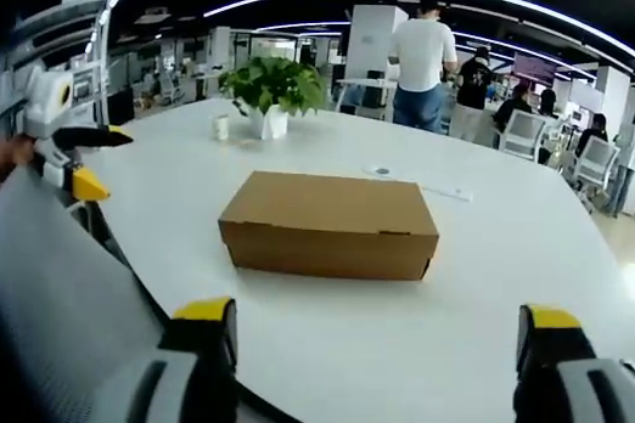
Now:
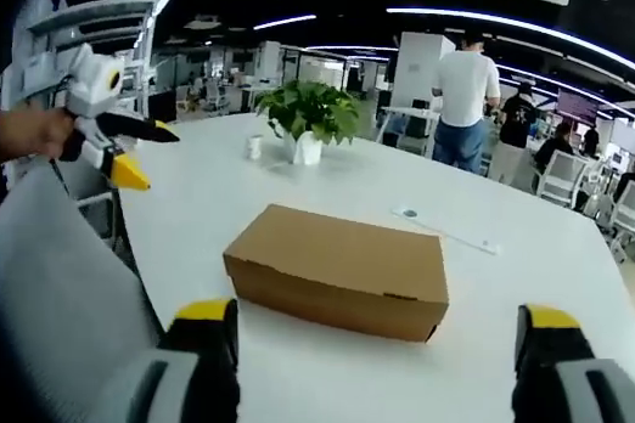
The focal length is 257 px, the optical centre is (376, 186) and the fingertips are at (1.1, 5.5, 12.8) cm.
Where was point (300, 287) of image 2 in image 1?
[295, 240]
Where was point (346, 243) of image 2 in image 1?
[333, 195]
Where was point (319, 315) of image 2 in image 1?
[314, 267]
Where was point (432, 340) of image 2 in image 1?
[426, 277]
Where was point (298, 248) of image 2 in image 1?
[290, 204]
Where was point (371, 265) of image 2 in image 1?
[361, 210]
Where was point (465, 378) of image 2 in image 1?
[463, 310]
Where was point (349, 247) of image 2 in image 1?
[337, 197]
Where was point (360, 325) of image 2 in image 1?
[355, 270]
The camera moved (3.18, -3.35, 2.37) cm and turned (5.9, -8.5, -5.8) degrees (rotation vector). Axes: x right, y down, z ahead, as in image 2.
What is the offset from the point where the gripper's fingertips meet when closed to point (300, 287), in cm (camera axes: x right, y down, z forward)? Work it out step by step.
In image 1: (295, 240)
Lens distortion: too large to triangulate
Estimated depth: about 29.1 cm
Right of the camera: about -9.5 cm
Down from the camera: about 12.6 cm
From the fingertips = (right, down, depth) - fingertips = (-9.5, 12.6, 29.1) - (1.1, 5.5, 12.8) = (-10.6, 7.1, 16.3) cm
Between the fingers? no
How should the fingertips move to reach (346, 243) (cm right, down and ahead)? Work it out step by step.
In image 1: (333, 195)
Lens distortion: too large to triangulate
Estimated depth: about 36.2 cm
Right of the camera: about -4.4 cm
Down from the camera: about 8.3 cm
From the fingertips = (right, down, depth) - fingertips = (-4.4, 8.3, 36.2) - (1.1, 5.5, 12.8) = (-5.5, 2.8, 23.4) cm
Between the fingers? no
